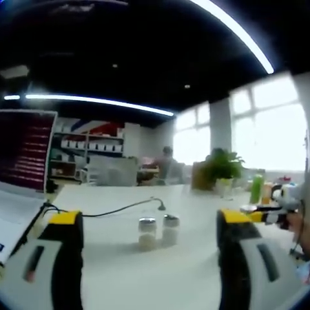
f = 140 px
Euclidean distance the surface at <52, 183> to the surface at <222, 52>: 4.53 meters.
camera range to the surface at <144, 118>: 5.71 meters.
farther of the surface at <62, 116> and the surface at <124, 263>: The surface at <62, 116>.
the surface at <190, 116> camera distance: 3.93 meters.
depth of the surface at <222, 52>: 1.64 meters.
